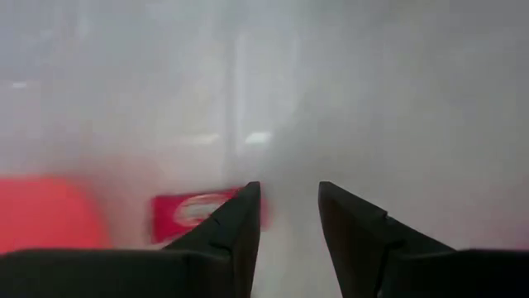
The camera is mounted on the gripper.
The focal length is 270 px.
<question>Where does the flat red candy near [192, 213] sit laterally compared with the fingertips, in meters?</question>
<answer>Left by 0.066 meters.</answer>
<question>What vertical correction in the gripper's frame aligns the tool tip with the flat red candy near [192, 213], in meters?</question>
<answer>Down by 0.056 meters.</answer>
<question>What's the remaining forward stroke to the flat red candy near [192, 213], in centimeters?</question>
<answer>7.6 centimeters.</answer>
